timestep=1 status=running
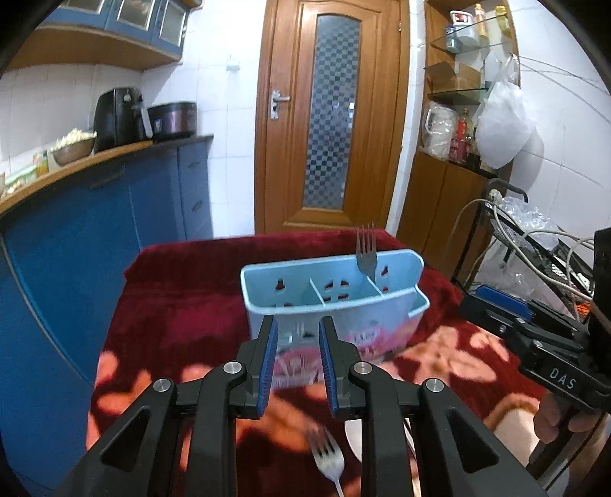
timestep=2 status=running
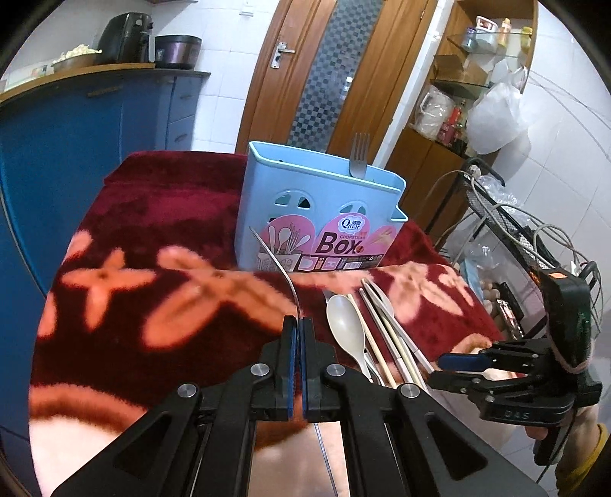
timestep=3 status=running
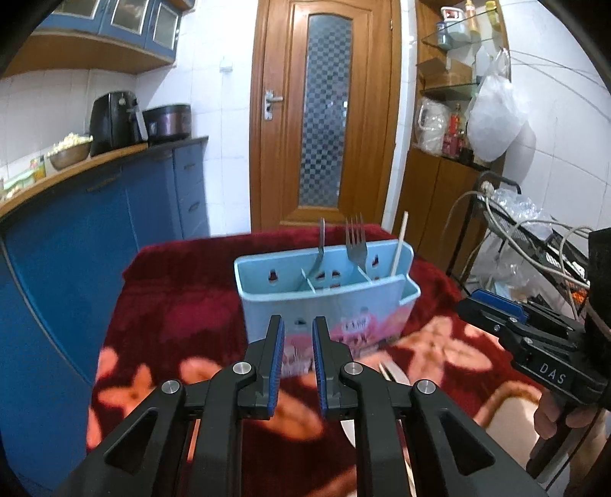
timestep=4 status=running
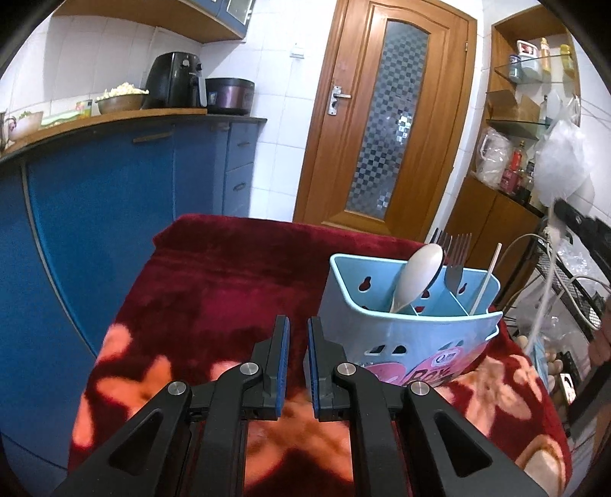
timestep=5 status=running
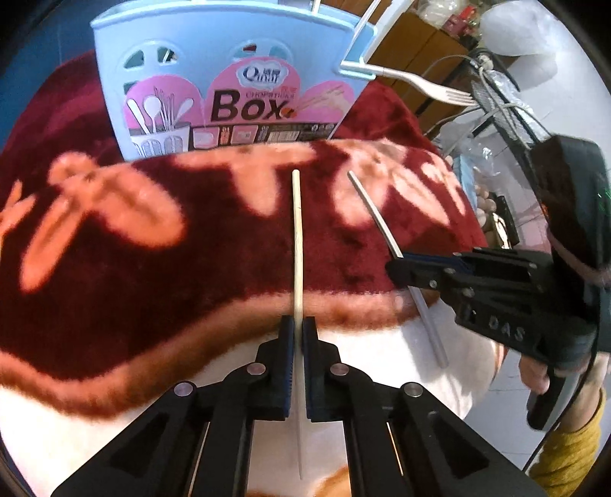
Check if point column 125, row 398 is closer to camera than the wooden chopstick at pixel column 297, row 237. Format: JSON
{"result": true}
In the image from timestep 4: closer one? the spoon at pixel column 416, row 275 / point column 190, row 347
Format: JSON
{"result": "spoon at pixel column 416, row 275"}
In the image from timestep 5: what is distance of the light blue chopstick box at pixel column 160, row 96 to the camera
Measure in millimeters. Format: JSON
{"result_mm": 92}
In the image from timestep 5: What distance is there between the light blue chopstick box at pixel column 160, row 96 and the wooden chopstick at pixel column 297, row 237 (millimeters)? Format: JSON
{"result_mm": 123}
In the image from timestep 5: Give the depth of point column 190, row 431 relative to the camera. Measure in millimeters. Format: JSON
{"result_mm": 51}
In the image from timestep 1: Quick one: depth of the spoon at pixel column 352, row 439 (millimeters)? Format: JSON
{"result_mm": 159}
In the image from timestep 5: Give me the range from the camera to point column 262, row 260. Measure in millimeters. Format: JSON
{"result_mm": 134}
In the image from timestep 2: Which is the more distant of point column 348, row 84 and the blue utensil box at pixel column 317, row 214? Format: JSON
{"result": "point column 348, row 84"}
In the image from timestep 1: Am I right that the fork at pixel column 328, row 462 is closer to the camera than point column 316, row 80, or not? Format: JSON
{"result": true}
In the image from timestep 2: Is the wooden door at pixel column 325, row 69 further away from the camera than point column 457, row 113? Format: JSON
{"result": true}
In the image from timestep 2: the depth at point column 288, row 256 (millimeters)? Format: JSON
{"result_mm": 231}
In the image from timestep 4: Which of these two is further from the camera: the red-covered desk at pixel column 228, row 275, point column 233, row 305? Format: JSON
{"result": "red-covered desk at pixel column 228, row 275"}
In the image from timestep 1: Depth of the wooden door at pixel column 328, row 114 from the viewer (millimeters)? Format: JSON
{"result_mm": 1146}
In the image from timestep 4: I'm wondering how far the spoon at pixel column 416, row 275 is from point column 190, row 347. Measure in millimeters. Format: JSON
{"result_mm": 206}
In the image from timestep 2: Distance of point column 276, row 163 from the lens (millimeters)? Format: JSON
{"result_mm": 165}
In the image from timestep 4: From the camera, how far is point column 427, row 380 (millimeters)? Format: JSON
{"result_mm": 171}
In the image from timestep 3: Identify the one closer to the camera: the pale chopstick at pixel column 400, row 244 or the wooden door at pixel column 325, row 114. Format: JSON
{"result": "pale chopstick"}
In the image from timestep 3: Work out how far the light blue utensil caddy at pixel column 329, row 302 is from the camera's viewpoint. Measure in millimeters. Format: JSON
{"result_mm": 185}
